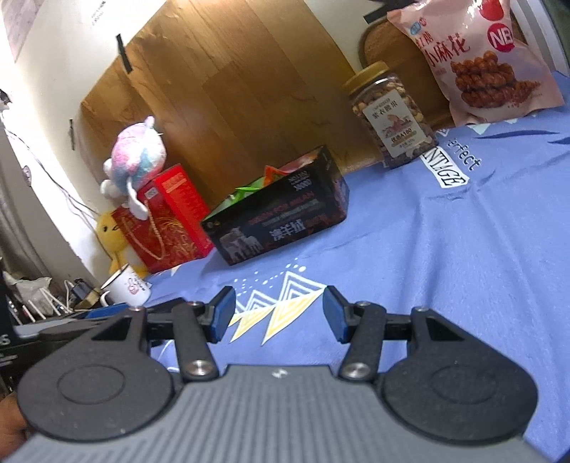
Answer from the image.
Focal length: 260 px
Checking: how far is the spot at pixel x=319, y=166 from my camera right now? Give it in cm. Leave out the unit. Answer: 31.3
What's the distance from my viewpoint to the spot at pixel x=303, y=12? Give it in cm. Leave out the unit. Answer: 35.6
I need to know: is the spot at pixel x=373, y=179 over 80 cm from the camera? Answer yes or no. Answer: No.
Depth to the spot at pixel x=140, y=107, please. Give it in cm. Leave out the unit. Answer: 53.3
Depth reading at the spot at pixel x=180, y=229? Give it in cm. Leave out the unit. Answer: 52.3
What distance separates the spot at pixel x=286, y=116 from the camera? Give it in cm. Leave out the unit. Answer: 47.6
